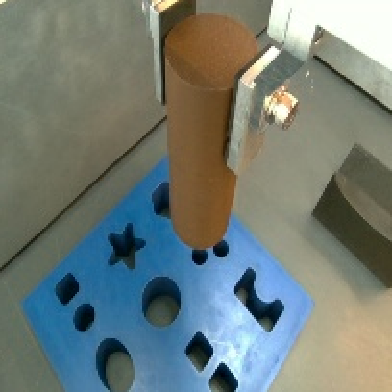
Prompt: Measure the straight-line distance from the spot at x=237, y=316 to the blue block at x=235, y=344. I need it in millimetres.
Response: 22mm

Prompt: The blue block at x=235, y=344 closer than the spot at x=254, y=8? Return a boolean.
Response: True

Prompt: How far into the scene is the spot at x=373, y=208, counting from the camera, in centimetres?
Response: 41.9cm

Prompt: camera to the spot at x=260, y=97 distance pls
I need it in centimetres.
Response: 11.1cm

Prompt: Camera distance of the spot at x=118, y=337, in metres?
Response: 0.311m

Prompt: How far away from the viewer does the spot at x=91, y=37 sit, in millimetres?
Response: 413mm

